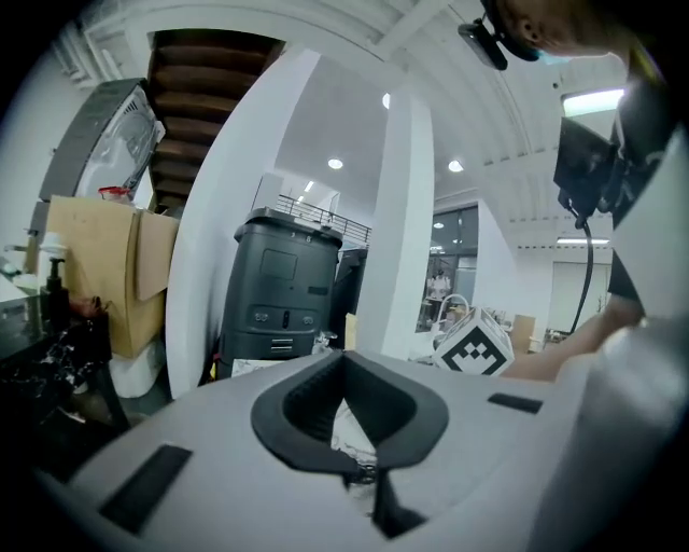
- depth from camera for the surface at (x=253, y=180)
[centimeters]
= 126.7
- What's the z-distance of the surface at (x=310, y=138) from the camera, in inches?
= 151.9
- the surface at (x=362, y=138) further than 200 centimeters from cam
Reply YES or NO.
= YES
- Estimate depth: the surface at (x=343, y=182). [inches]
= 219.9
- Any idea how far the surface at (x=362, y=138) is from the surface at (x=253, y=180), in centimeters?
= 389.6
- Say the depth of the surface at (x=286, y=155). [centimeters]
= 449.8
